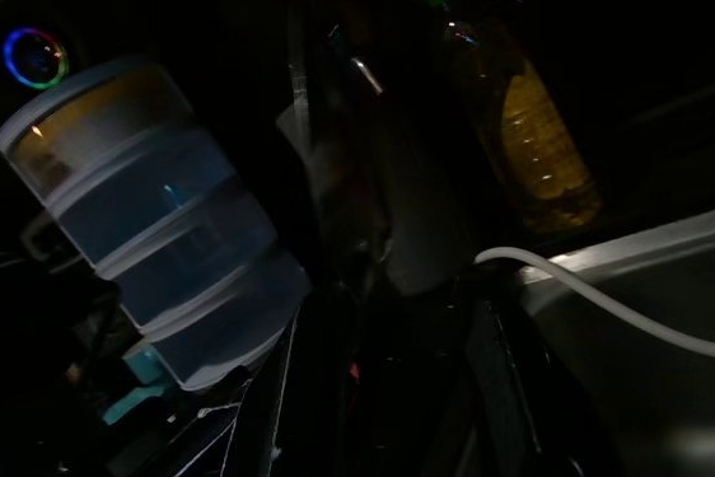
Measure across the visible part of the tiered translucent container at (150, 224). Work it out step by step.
True span ≈ 20.1 cm
Edge pixels: (96, 267), (230, 163)
Span in the image = √((230 − 96)² + (267 − 163)²) = 170 px
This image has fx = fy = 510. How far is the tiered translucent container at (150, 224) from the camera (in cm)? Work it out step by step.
Distance from the camera = focal length × true span ÷ span in the image = 510 × 20.1 ÷ 170 = 60.3 cm
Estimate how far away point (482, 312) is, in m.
0.09
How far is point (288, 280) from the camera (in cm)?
66.9
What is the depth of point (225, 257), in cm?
63.0
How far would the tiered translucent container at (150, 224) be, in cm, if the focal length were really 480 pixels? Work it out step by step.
Distance from the camera = focal length × true span ÷ span in the image = 480 × 20.1 ÷ 170 = 56.8 cm
